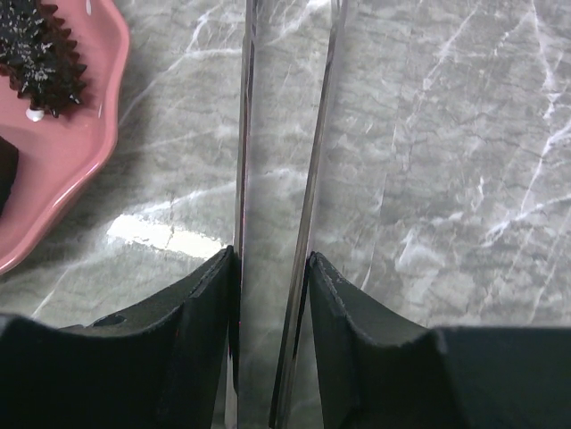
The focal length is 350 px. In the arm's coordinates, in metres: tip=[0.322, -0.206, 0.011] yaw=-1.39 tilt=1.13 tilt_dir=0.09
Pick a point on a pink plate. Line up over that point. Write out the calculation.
Pink plate: pixel (81, 152)
Going straight down, the gripper lands at: (268, 260)
Error right in the picture ≈ -0.082 m
Error up in the picture ≈ 0.042 m
Picture right, in the arm's axes = (cos(yaw), sin(yaw)) = (cos(-1.39), sin(-1.39)) = (0.180, -0.984)
Picture up, in the arm's axes = (-sin(yaw), cos(yaw)) = (0.984, 0.180)
Move = error right · picture right + error up · picture up = -0.082 · (0.180, -0.984) + 0.042 · (0.984, 0.180) = (0.027, 0.088) m
Target = tip + move = (0.322, -0.206) + (0.027, 0.088) = (0.349, -0.118) m
Distance to move = √(0.027² + 0.088²) = 0.092 m
Lined up already (within 0.02 m)? 0.092 ≥ 0.02, so no
